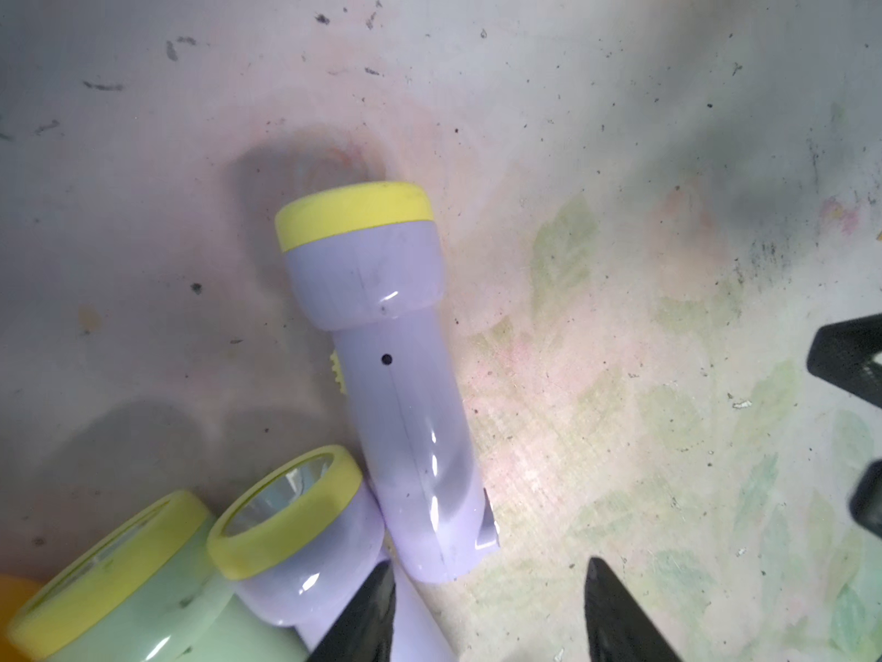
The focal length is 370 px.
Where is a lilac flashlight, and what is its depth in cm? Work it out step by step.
Position in the image: (396, 389)
Endpoints: (346, 186), (437, 583)
Apparent span = √((437 − 346)² + (583 − 186)²) = 407 px
True span ≈ 11.7 cm
Depth = focal length × true span ÷ apparent span = 370 × 11.7 ÷ 407 = 10.6 cm
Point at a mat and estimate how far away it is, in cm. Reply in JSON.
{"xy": [689, 258], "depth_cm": 17.1}
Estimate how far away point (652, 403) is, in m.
0.177
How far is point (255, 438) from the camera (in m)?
0.134
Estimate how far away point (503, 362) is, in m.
0.155
